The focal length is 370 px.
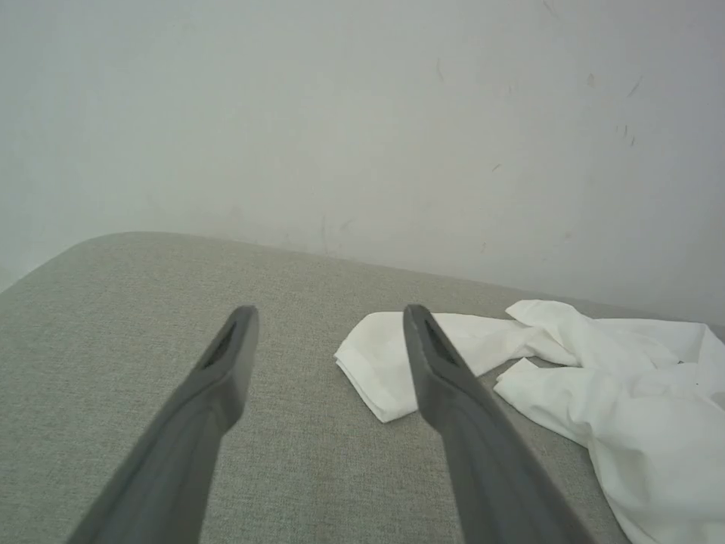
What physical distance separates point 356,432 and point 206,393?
0.182m

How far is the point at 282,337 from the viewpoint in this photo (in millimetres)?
304

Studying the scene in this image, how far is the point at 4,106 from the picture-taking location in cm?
50.5

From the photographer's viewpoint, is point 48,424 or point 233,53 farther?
point 233,53

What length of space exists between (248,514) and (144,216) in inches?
21.98

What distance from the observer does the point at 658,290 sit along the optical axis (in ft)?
2.216

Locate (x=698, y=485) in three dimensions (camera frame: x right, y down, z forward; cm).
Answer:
(17.2, 10.9, 19.1)

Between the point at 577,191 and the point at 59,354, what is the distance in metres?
0.663

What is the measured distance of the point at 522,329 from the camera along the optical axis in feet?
1.099

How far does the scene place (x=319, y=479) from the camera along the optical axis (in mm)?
208

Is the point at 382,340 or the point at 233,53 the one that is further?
the point at 233,53

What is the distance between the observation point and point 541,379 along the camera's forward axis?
279mm

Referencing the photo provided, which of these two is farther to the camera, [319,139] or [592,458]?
[319,139]

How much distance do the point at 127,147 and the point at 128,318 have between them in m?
0.370

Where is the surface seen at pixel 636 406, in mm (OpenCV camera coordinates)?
(167, 82, 232)

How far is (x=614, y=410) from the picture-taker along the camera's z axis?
9.37 inches

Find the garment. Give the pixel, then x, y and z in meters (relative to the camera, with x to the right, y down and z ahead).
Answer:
[619,393], at (0.170, 0.081, 0.253)

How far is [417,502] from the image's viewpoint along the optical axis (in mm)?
207
